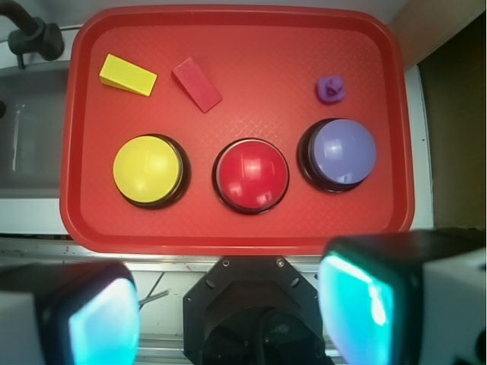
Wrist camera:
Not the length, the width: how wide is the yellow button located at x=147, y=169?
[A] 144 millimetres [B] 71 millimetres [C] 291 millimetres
B
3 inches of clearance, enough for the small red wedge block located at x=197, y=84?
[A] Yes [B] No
A
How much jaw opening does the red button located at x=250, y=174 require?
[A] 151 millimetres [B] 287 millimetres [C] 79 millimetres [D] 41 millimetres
C
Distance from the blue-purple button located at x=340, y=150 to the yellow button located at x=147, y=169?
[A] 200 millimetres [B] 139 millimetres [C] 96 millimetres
A
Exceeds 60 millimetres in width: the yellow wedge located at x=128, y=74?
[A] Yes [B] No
B
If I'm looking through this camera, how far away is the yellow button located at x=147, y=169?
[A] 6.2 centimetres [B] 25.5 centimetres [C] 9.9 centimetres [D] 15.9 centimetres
B
